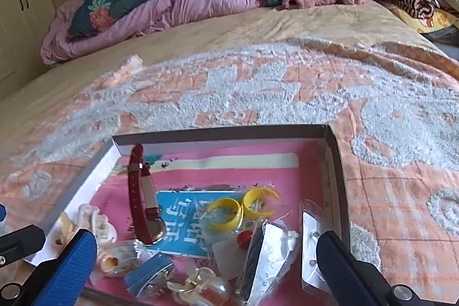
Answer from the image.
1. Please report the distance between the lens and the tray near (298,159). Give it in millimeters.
316
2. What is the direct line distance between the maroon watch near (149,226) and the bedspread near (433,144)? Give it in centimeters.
36.7
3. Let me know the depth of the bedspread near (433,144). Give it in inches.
10.8
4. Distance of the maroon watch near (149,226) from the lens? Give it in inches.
10.8
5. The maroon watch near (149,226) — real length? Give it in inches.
3.6
